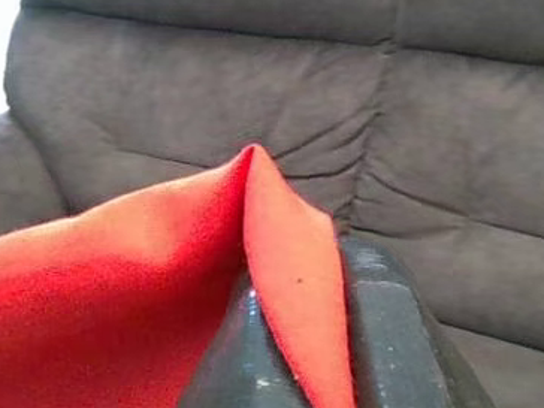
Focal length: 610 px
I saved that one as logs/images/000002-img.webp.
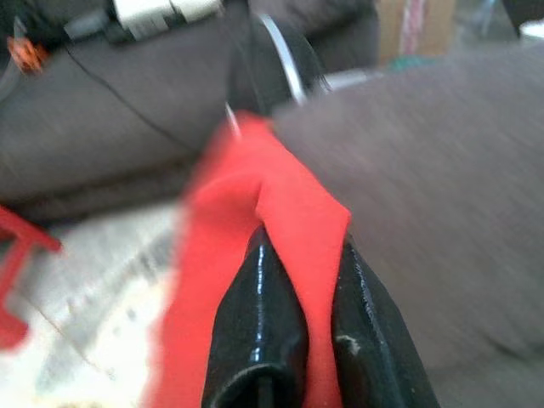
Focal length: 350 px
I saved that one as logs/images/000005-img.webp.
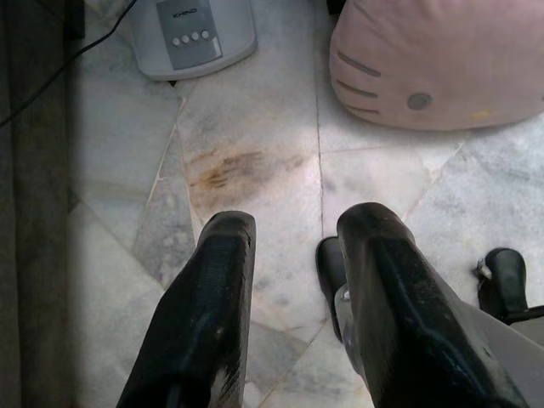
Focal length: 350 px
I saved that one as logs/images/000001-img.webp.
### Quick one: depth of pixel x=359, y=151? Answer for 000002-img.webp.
Around 78.3 cm.

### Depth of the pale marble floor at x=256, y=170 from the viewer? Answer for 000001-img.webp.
65.4 cm, roughly.

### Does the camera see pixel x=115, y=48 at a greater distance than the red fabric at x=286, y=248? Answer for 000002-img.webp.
Yes.

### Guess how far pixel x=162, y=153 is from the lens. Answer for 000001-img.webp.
Somewhere near 66.7 cm.

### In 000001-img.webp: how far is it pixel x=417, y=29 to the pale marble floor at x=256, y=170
My estimate is 35.1 cm.

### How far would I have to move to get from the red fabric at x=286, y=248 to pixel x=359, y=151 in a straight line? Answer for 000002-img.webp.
Close to 72.2 cm.

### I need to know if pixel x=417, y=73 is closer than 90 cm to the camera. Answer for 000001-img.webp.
Yes.

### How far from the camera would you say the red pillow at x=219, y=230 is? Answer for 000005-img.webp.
11.6 cm or so.

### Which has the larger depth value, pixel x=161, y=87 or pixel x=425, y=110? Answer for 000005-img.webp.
It's pixel x=161, y=87.

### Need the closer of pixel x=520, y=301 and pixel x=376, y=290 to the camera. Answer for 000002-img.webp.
Pixel x=376, y=290 is closer.

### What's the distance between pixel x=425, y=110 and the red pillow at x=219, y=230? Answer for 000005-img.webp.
Around 21.2 cm, point to point.

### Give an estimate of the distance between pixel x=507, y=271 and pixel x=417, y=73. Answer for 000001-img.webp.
It's about 37.2 cm.

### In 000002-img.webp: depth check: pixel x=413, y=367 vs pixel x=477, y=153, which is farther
It's pixel x=477, y=153.

